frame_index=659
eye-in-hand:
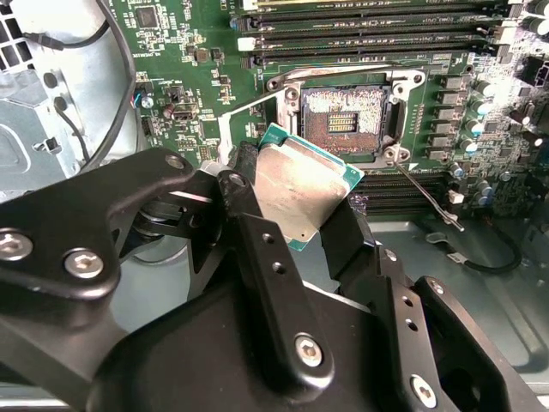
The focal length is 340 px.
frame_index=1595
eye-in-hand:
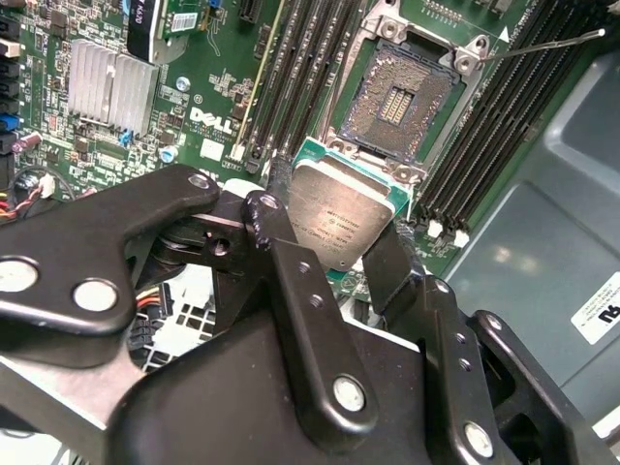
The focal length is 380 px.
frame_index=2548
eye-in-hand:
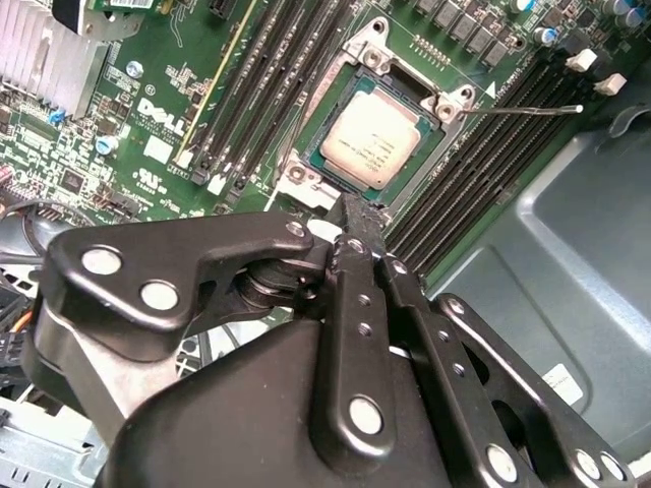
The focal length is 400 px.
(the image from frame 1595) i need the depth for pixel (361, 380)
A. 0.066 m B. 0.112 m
A
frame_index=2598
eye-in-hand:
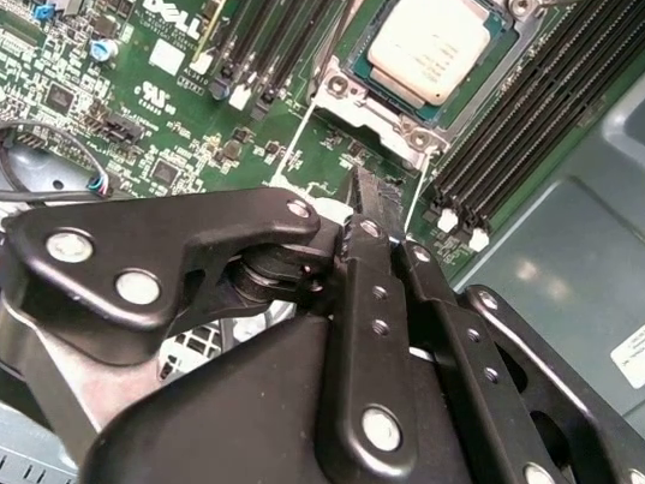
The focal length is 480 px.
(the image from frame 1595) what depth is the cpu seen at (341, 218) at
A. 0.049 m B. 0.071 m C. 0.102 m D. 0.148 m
D
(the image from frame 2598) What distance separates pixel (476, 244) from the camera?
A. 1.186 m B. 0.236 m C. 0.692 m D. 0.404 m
B
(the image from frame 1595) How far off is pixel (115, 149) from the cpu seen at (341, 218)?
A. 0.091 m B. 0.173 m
B
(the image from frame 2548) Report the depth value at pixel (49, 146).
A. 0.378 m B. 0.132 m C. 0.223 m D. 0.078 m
C
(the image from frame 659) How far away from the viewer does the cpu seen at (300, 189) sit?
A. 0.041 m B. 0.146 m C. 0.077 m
B
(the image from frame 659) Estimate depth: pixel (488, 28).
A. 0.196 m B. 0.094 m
A
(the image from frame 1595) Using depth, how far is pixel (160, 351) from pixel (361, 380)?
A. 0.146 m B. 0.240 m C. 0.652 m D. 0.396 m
B
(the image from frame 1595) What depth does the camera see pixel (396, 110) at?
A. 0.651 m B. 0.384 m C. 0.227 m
C
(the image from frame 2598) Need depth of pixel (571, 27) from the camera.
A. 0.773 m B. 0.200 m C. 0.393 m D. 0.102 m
B
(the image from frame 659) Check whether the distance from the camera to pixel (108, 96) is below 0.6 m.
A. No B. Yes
B
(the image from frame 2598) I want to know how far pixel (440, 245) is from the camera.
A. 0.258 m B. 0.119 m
A
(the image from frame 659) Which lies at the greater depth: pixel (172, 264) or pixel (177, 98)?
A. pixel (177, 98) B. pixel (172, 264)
B
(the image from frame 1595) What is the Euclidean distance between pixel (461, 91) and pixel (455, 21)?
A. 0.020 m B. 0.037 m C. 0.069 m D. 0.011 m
B
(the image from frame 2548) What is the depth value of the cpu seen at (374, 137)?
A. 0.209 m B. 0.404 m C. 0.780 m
A
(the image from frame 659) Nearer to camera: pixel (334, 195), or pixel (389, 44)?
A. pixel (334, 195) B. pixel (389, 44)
A
